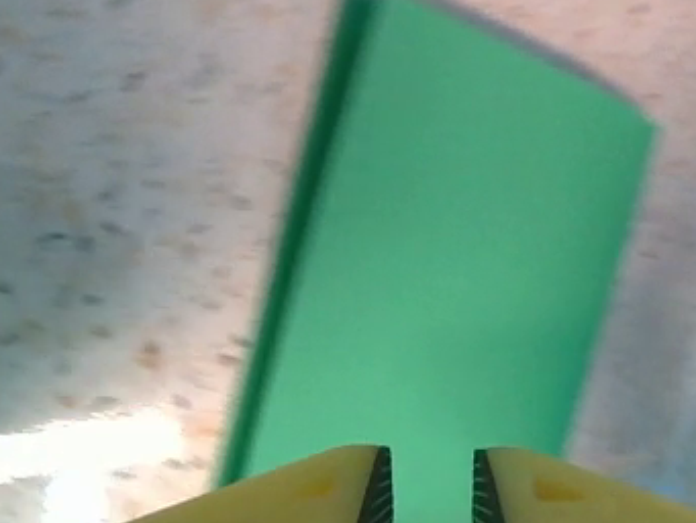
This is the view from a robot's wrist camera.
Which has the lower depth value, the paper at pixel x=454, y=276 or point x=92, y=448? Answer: Point x=92, y=448, by the look of it.
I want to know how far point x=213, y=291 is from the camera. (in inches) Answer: 4.7 inches, roughly.
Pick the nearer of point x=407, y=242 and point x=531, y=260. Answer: Point x=407, y=242 is closest.
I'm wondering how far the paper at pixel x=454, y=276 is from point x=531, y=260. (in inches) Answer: Roughly 0.9 inches in a straight line.
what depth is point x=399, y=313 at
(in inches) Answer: Approximately 5.7 inches.
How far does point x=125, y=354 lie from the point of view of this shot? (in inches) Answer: It's 4.4 inches away.
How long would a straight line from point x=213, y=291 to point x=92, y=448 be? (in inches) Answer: Just about 1.0 inches.
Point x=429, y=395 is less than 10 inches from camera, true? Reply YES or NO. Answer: YES
